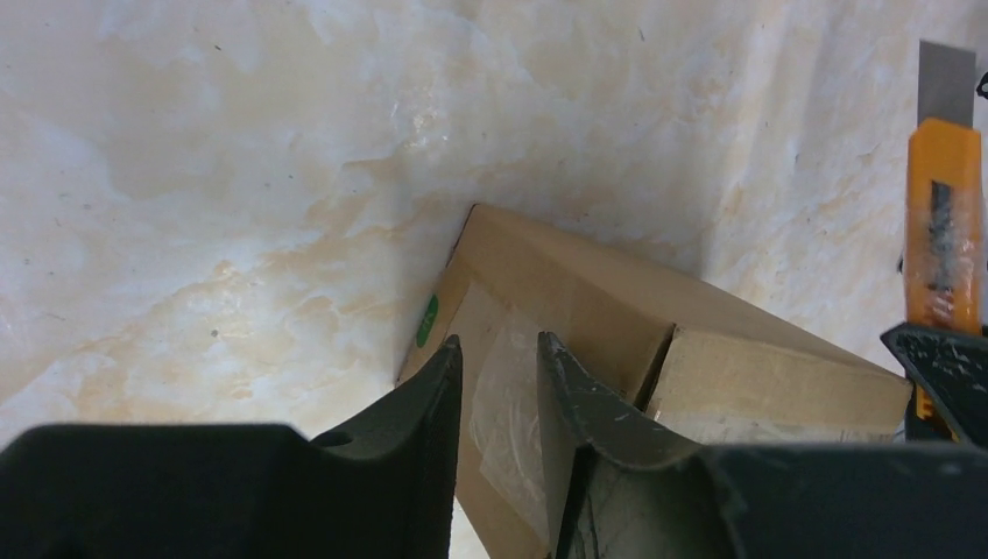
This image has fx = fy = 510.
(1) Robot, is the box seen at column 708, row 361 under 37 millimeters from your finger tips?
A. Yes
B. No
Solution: B
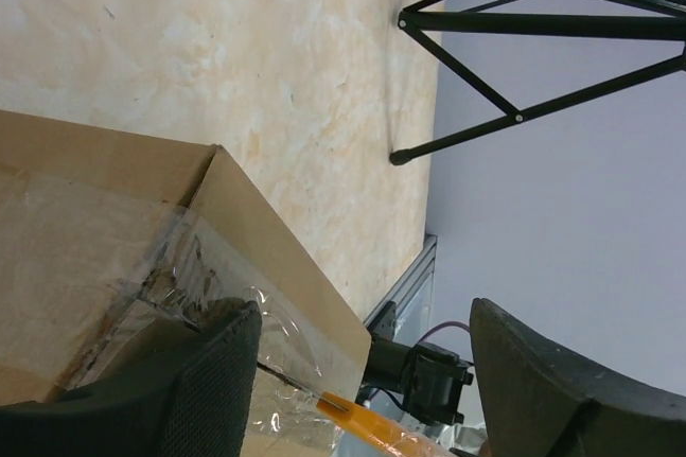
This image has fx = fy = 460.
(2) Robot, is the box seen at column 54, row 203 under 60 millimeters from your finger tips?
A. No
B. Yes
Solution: A
